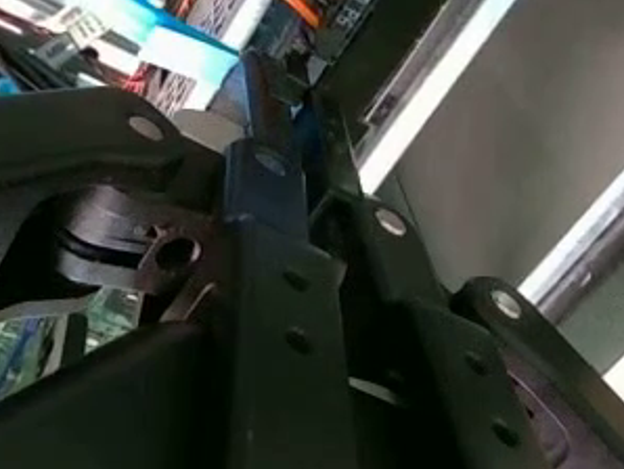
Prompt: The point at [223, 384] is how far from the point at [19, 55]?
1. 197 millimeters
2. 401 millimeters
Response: 1

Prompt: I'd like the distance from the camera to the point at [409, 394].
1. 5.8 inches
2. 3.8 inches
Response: 2

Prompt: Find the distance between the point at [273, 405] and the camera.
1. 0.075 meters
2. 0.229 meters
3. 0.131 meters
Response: 1

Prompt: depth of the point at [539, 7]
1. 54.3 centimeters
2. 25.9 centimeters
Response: 2

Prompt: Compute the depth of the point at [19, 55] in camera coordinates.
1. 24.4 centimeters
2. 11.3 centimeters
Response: 1

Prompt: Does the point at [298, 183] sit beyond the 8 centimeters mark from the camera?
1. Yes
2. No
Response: 1

